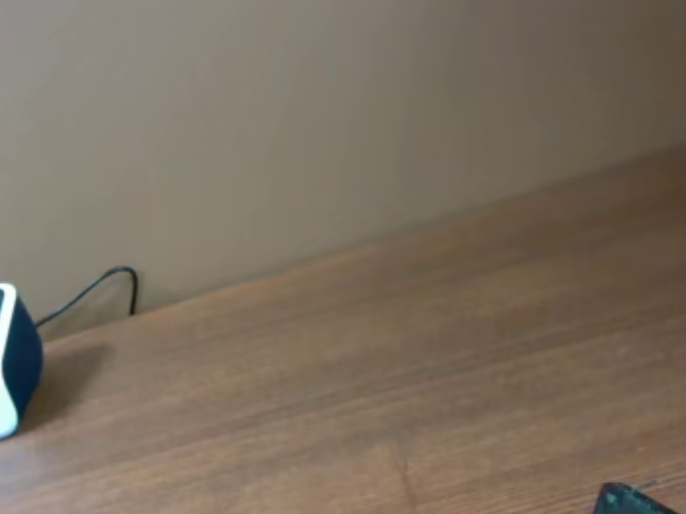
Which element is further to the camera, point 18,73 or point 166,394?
point 18,73

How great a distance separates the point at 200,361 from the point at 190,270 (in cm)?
14.2

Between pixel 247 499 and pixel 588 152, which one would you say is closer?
pixel 247 499

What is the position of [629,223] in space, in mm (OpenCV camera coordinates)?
(232, -27, 544)

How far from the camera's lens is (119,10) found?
52.5cm

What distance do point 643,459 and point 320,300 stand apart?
11.61 inches

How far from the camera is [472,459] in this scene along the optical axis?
0.35m

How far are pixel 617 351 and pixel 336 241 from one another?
306 millimetres

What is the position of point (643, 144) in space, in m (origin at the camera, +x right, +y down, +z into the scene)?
(0.293, -0.110, 0.660)

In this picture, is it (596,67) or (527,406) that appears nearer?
(527,406)

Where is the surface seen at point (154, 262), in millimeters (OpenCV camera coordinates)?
(-187, 6, 620)

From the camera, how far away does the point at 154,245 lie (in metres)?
0.61

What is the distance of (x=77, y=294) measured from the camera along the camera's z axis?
61.9 cm

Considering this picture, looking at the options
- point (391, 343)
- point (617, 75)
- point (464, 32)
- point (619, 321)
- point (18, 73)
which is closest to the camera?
point (619, 321)

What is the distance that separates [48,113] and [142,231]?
13.6 cm

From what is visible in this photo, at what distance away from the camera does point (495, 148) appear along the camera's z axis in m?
0.64

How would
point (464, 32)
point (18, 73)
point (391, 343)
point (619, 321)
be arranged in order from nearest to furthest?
1. point (619, 321)
2. point (391, 343)
3. point (18, 73)
4. point (464, 32)

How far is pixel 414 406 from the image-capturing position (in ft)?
1.31

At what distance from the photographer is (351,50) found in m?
0.57

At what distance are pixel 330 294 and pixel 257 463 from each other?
204mm

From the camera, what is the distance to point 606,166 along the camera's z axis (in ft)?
2.17

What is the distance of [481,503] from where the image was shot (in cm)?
32.2

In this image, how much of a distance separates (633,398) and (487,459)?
89 mm
